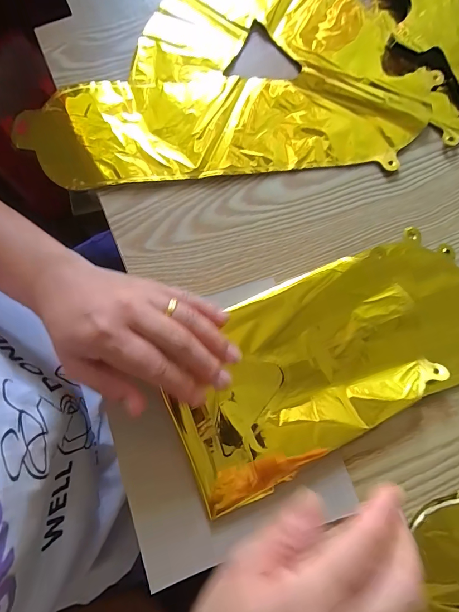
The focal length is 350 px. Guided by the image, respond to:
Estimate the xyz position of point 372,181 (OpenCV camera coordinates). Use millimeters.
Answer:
(132, -118, 338)

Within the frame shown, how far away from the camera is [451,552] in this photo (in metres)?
0.272

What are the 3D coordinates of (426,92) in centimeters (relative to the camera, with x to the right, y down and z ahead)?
(19.3, -21.3, 35.9)

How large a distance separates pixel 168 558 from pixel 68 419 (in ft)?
0.408

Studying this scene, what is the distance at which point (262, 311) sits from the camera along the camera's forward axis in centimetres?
29.7

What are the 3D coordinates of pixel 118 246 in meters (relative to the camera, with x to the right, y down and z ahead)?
(-0.100, -0.053, 0.304)

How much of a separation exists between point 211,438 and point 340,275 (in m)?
0.172

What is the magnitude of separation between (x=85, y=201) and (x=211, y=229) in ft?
1.752

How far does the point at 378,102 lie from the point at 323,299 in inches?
8.22

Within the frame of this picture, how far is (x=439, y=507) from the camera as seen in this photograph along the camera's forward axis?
28.2 centimetres

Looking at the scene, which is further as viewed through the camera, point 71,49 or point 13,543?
point 71,49

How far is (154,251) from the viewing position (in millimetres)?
304

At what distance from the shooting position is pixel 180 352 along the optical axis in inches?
8.86

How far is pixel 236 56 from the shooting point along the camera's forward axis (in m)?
0.352

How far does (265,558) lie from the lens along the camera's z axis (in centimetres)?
18.7

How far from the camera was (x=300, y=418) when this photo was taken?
0.916 ft

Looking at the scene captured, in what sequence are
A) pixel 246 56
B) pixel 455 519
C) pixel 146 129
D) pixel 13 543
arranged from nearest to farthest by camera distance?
pixel 13 543, pixel 455 519, pixel 146 129, pixel 246 56

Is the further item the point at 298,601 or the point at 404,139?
the point at 404,139

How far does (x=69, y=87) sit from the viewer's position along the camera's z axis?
0.323 m

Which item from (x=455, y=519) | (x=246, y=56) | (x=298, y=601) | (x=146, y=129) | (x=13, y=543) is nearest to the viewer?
(x=298, y=601)

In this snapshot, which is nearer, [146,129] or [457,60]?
[146,129]

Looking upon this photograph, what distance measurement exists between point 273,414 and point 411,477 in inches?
4.64

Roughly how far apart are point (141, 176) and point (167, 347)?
0.571 feet
